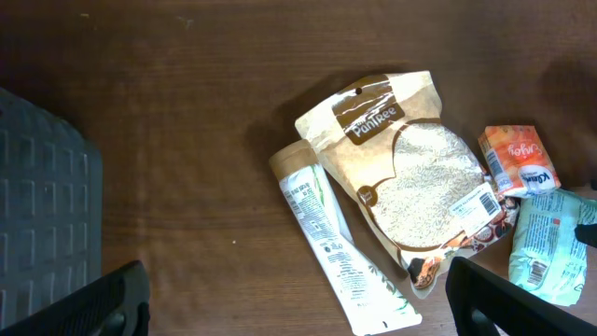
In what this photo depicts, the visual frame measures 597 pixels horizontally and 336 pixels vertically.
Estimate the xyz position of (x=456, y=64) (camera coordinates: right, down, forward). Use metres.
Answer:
(0.190, -0.126, 0.361)

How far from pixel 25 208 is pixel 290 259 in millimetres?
235

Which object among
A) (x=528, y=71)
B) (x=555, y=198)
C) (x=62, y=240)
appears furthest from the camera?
(x=528, y=71)

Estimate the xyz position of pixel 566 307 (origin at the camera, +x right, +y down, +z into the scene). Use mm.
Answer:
(296, 152, 332)

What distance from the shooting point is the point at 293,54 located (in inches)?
14.28

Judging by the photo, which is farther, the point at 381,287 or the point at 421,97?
the point at 421,97

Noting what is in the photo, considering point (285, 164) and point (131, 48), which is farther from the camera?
point (131, 48)

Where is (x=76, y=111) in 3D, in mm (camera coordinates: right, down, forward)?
(-264, -68, 355)

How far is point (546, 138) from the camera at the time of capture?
1.152 feet

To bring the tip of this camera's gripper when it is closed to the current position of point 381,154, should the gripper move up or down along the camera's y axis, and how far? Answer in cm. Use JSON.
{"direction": "up", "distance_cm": 5.0}

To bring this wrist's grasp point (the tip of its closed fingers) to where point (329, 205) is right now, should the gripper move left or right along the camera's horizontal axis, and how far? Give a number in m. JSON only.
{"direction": "right", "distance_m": 0.031}

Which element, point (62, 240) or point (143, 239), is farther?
point (143, 239)

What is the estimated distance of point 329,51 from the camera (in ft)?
1.191

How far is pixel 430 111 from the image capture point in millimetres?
335

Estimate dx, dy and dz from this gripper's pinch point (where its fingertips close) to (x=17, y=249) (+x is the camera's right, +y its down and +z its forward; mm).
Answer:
(-199, 23, 118)

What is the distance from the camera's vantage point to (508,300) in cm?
7.0

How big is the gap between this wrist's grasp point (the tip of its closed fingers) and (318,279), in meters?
0.255

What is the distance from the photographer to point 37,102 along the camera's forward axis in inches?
13.97

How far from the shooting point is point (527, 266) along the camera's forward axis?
30.8 centimetres

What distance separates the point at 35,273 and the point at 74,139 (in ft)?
0.444

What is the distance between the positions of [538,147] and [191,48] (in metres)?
0.402

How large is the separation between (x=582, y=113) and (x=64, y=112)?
61.2cm

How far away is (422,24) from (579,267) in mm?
311

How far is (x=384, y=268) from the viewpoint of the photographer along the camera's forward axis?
1.100 ft

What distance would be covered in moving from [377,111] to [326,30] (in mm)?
120

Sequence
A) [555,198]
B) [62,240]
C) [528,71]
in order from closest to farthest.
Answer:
[62,240]
[555,198]
[528,71]

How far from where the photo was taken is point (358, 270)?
0.294 meters
